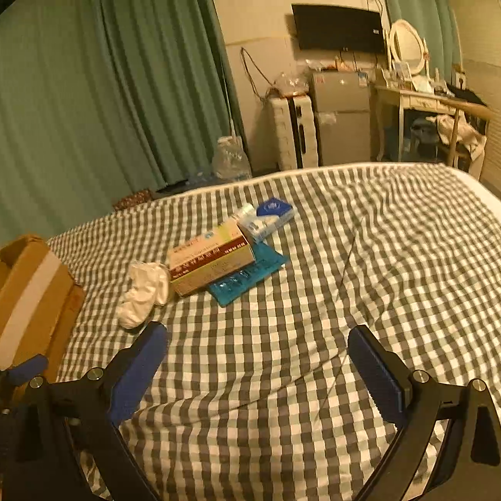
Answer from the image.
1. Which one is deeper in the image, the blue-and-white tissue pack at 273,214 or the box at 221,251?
blue-and-white tissue pack
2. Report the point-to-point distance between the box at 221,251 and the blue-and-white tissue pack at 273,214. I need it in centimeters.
9.5
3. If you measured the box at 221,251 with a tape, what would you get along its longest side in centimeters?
10.2
